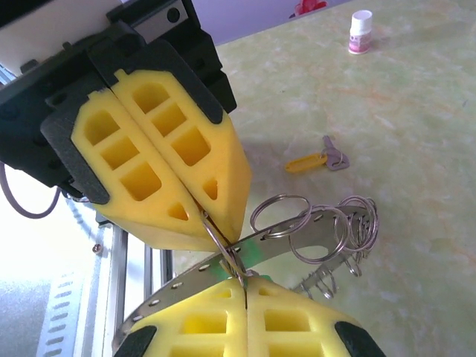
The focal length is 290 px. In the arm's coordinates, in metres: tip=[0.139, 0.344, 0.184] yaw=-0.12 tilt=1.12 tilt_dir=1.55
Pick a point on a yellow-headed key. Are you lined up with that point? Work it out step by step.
Yellow-headed key: at (307, 161)
Going straight down, the gripper lands: below the image
Error right in the image ≈ 0.041 m
Error up in the image ≈ 0.190 m
Image right, in the arm's axes = (cos(yaw), sin(yaw)) = (cos(-0.12), sin(-0.12)) = (0.993, -0.120)
Image up, in the arm's axes = (-sin(yaw), cos(yaw)) = (0.120, 0.993)
Move = error right × image right + error up × image up = 0.041 × (0.993, -0.120) + 0.190 × (0.120, 0.993) = (0.064, 0.184) m
New position = tip + move = (0.139, 0.344) + (0.064, 0.184) = (0.203, 0.528) m
Distance to move = √(0.064² + 0.184²) = 0.195 m
Lined up (within 0.02 m)? 0.195 ≥ 0.02, so no
